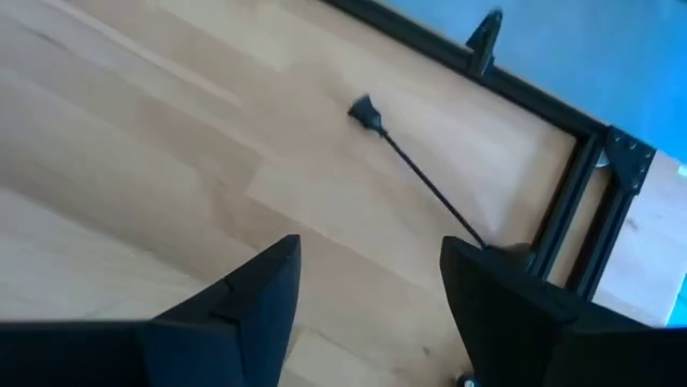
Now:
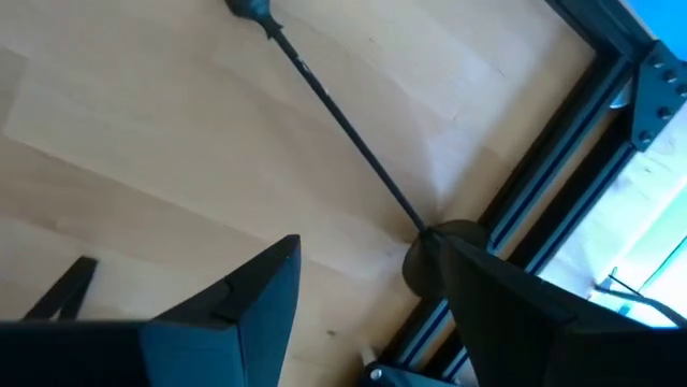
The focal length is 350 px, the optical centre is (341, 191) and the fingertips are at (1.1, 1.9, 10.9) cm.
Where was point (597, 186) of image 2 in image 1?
[611, 222]
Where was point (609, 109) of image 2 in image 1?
[596, 167]
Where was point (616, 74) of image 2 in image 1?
[591, 146]
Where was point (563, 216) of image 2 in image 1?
[593, 246]
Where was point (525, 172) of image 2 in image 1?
[552, 213]
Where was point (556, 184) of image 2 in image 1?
[582, 223]
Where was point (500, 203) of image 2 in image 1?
[541, 234]
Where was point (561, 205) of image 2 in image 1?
[590, 239]
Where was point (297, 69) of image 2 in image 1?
[397, 151]
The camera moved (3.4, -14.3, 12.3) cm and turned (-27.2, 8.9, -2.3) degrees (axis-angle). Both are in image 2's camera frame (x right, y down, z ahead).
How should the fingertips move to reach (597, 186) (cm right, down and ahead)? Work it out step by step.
In image 1: (611, 222)
Lens distortion: small
With the camera's turn undone = (611, 222) rotated by (27.2, -8.9, 2.3) degrees = (548, 64)
Shift in y = 64 - 186 = -122 px
Pixels from centre = 64 - 191 = -127 px
Depth = (focal length * move down - pixels from centre * move ahead) / shift = (350 * (-14.3) - (-127) * 12.3) / (-122) = (-5005 - (-1562.1)) / (-122) = -3442.9 / (-122) = 28.2 cm
Right of the camera: about 20.9 cm
Down from the camera: about -0.4 cm
Offset = (right, down, depth) - fingertips = (20.9, -0.4, 28.2) - (1.1, 1.9, 10.9) = (19.8, -2.3, 17.3) cm
Between the fingers? no
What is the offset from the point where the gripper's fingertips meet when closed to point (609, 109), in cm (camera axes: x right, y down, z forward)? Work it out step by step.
In image 1: (596, 167)
Lens distortion: small
With the camera's turn undone = (596, 167) rotated by (27.2, -8.9, 2.3) degrees = (554, 3)
Shift in y = 3 - 109 = -106 px
Pixels from centre = 3 - 191 = -188 px
Depth = (focal length * move down - pixels from centre * move ahead) / shift = (350 * (-14.3) - (-188) * 12.3) / (-106) = (-5005 - (-2312.4)) / (-106) = -2692.6 / (-106) = 25.4 cm
Right of the camera: about 19.7 cm
Down from the camera: about -6.0 cm
Offset = (right, down, depth) - fingertips = (19.7, -6.0, 25.4) - (1.1, 1.9, 10.9) = (18.6, -7.9, 14.5) cm
Between the fingers? no
